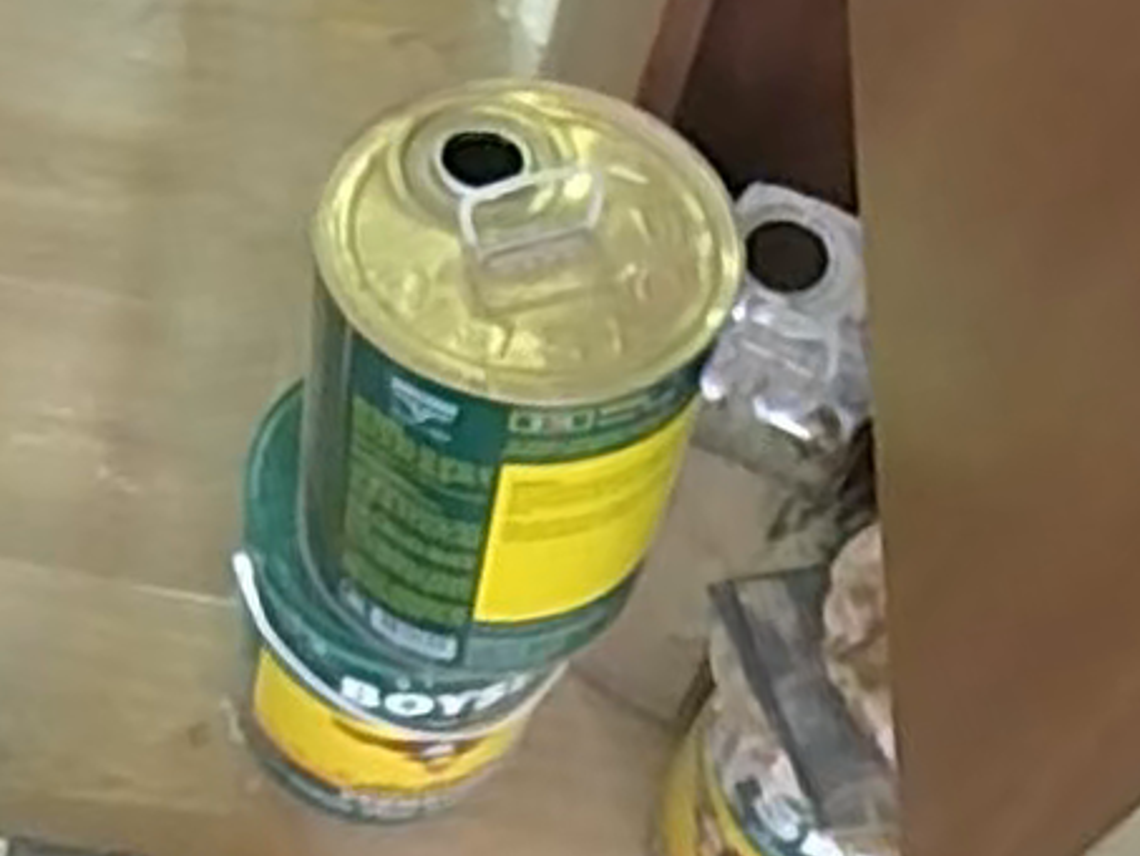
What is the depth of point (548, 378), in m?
0.669
